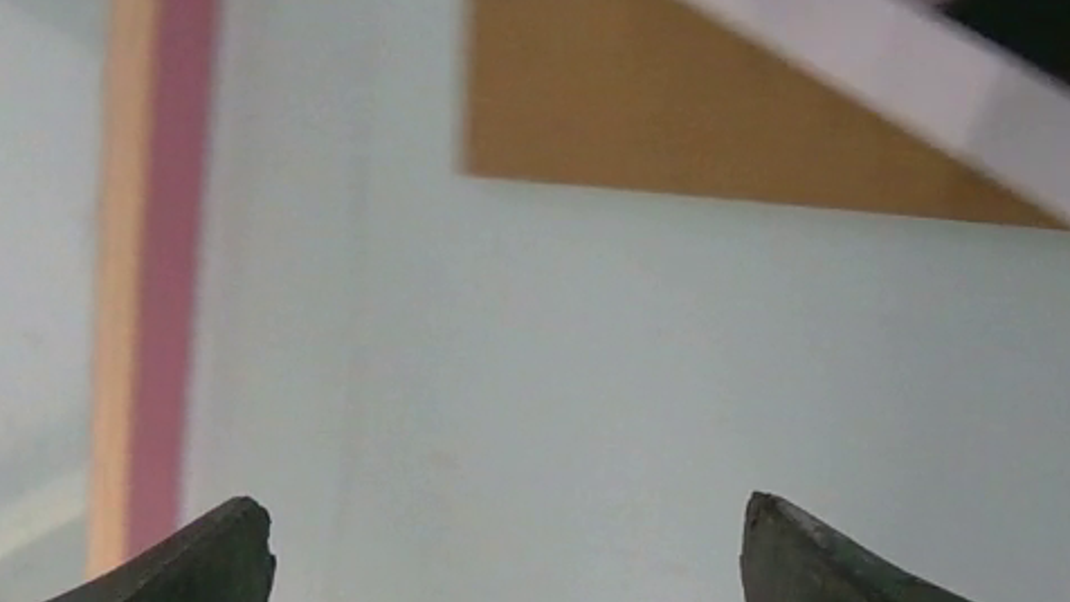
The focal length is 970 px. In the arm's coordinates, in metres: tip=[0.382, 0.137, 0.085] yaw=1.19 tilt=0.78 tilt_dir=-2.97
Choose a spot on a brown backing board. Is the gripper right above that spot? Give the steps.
Brown backing board: at (673, 108)
Where the gripper would land: (654, 414)
Gap right in the picture ≈ 0.003 m
Gap up in the picture ≈ 0.064 m
Picture right, in the arm's axes = (cos(yaw), sin(yaw)) = (cos(1.19), sin(1.19)) = (0.372, 0.928)
Picture up, in the arm's axes = (-sin(yaw), cos(yaw)) = (-0.928, 0.372)
Move = gap right × picture right + gap up × picture up = 0.003 × (0.372, 0.928) + 0.064 × (-0.928, 0.372) = (-0.058, 0.027) m
New position = tip + move = (0.382, 0.137) + (-0.058, 0.027) = (0.324, 0.164) m
Length of the move = √((-0.058)² + 0.027²) = 0.064 m
Lined up (within 0.02 m)? 0.064 ≥ 0.02, so no
